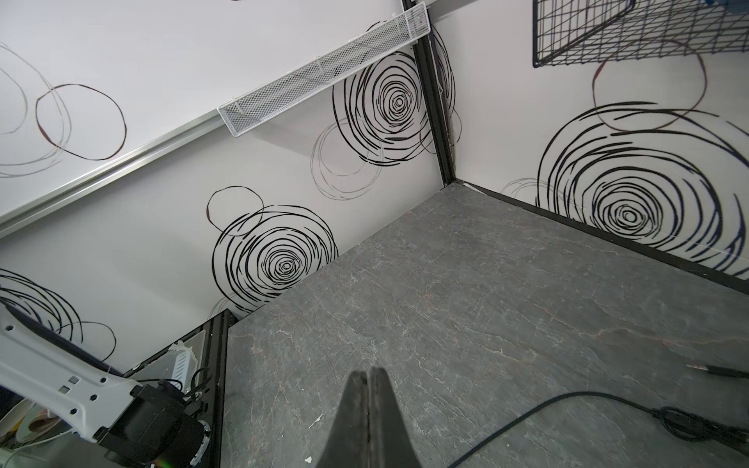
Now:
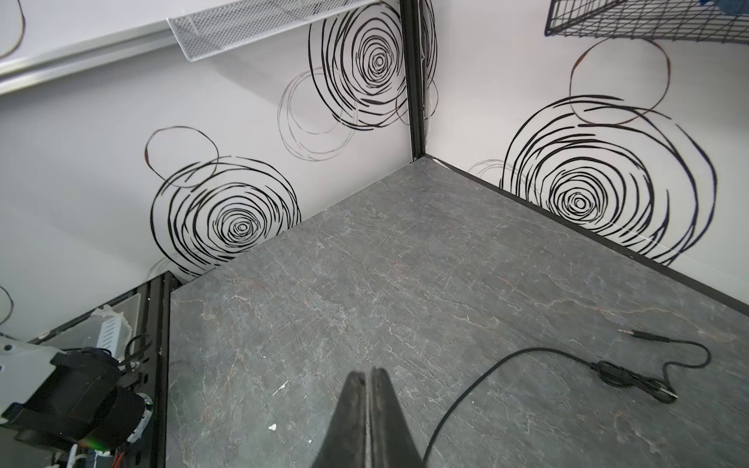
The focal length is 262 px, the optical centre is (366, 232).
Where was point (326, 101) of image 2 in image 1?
[353, 146]
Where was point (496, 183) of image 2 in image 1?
[532, 201]
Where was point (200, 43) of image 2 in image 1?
[244, 119]
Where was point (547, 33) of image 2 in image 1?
[535, 65]
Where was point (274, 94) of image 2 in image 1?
[306, 148]
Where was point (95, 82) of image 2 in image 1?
[171, 162]
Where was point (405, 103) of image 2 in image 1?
[429, 134]
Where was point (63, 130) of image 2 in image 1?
[150, 201]
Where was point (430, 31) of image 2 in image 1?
[446, 66]
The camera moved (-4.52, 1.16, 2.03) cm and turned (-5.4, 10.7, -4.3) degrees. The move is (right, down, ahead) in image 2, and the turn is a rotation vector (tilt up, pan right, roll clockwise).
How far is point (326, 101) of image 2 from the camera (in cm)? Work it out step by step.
Match in image 1: (353, 146)
Lens distortion: small, but non-square pixels can throw off triangulation
Depth ≈ 61.9 cm
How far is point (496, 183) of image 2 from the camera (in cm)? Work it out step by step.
Match in image 1: (532, 201)
Lens distortion: small
Without the rotation = (532, 201) rotated by (5.4, -10.7, 4.3) degrees = (474, 190)
Shift in x = 474 - 496 = -22 px
Pixels from centre = 474 - 366 = 108 px
Depth = (focal length * move right - pixels from centre * move ahead) / shift = (262 * (-4.52) - 108 * 2.03) / (-22) = (-1184.24 - 219.24) / (-22) = -1403.48 / (-22) = 63.8 cm
